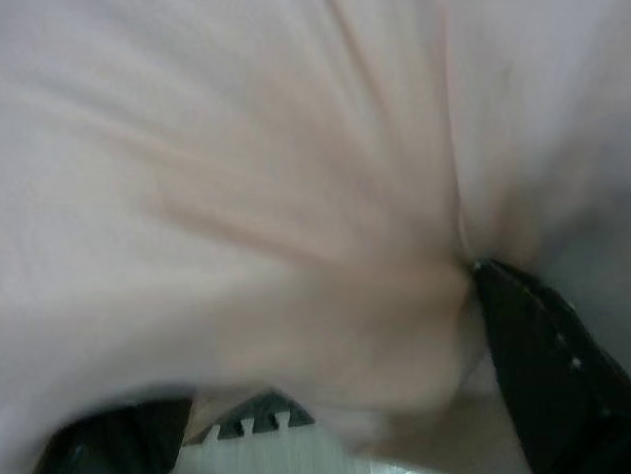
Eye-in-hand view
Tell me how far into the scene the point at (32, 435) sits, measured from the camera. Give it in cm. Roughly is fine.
7
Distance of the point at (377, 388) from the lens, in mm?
89
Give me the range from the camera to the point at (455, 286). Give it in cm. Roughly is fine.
10
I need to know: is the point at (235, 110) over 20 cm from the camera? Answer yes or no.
no
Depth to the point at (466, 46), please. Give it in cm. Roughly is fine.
8
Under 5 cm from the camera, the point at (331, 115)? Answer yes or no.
no
